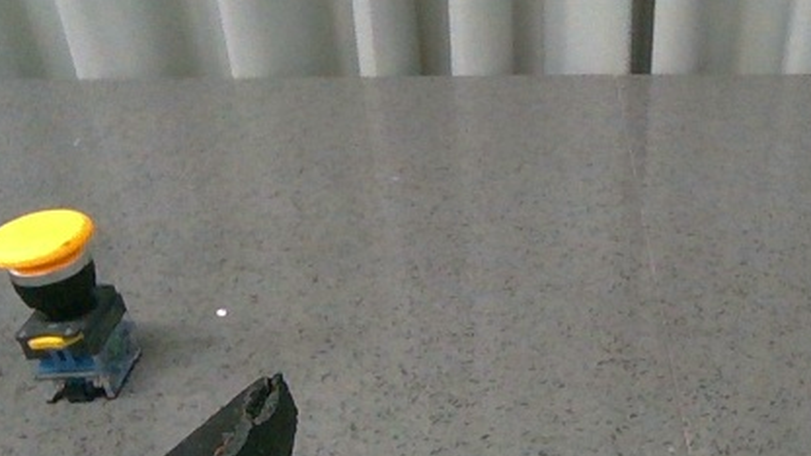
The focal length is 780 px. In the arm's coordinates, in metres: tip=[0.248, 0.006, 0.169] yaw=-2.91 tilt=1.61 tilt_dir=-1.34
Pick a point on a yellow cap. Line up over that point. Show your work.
Yellow cap: at (41, 240)
Going straight down, the gripper lands: below the image
Offset right in the image ~ -0.199 m
Offset up in the image ~ 0.185 m
Image right, in the arm's axes = (cos(yaw), sin(yaw)) = (cos(-2.91), sin(-2.91)) = (-0.973, -0.230)
Image up, in the arm's axes = (-sin(yaw), cos(yaw)) = (0.230, -0.973)
Move = offset right * image right + offset up * image up = -0.199 * (-0.973, -0.230) + 0.185 * (0.230, -0.973) = (0.236, -0.134) m
New position = tip + move = (0.248, 0.006) + (0.236, -0.134) = (0.484, -0.128) m
Distance to move = sqrt(0.236**2 + (-0.134)**2) = 0.271 m
Lined up already (within 0.02 m)? 0.271 >= 0.02, so no
